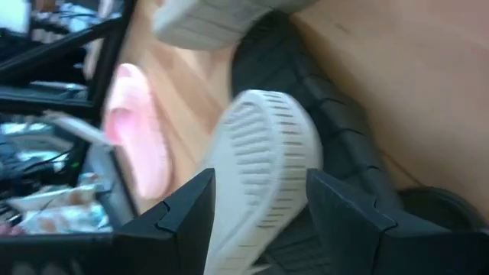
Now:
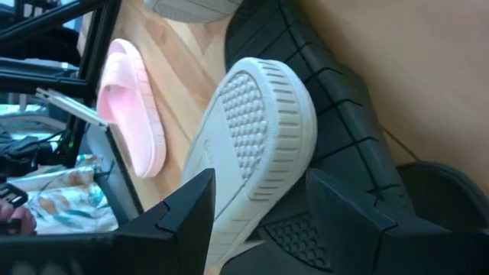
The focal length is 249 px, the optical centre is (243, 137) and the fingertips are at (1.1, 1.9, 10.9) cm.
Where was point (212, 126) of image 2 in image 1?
[218, 151]
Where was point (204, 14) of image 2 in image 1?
[209, 42]
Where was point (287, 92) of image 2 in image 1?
[292, 123]
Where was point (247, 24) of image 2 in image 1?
[252, 54]
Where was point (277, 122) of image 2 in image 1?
[283, 153]
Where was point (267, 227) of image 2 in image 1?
[274, 253]
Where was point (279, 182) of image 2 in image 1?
[285, 210]
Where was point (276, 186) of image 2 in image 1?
[282, 214]
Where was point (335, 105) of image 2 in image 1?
[337, 135]
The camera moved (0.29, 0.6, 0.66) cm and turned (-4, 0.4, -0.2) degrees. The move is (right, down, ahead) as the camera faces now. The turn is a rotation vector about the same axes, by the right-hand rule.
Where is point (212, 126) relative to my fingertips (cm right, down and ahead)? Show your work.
In image 1: (218, 151)
Lens distortion: small
With the camera's turn undone = (218, 151) rotated by (4, -0.4, 0.2) degrees = (216, 134)
Parallax in y = 134 − 126 = 8 px, too small to triangulate
Depth by eye ≈ 17.5 cm
Right of the camera = (x − centre x) × depth ÷ focal length = (212 − 243) × 17.5 ÷ 249 = -2.2 cm
Down from the camera = (y − centre y) × depth ÷ focal length = (126 − 137) × 17.5 ÷ 249 = -0.8 cm
From the fingertips = (right, down, depth) − fingertips = (-2.2, -0.8, 17.5) − (1.1, 1.9, 10.9) = (-3.3, -2.7, 6.6) cm
Would the fingertips close on that exact spot? no
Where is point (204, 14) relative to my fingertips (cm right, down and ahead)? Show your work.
In image 1: (209, 42)
Lens distortion: small
With the camera's turn undone = (209, 42) rotated by (4, -0.4, 0.2) degrees = (207, 21)
Parallax in y = 21 − 14 = 7 px, too small to triangulate
Depth by eye ≈ 26.5 cm
Right of the camera = (x − centre x) × depth ÷ focal length = (204 − 243) × 26.5 ÷ 249 = -4.2 cm
Down from the camera = (y − centre y) × depth ÷ focal length = (14 − 137) × 26.5 ÷ 249 = -13.1 cm
From the fingertips = (right, down, depth) − fingertips = (-4.2, -13.1, 26.5) − (1.1, 1.9, 10.9) = (-5.3, -15.0, 15.6) cm
Would the fingertips close on that exact spot? no
